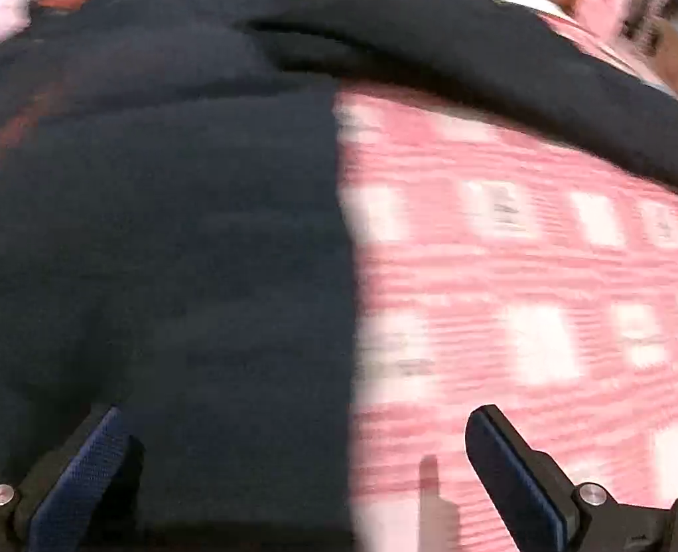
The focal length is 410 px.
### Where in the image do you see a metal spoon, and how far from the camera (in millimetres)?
I'd need a view that shows the metal spoon, and this one doesn't.

### Compute the depth of the bedspread seen at x=611, y=339 in camera coordinates. Reply in plain English.
The depth is 161 mm.

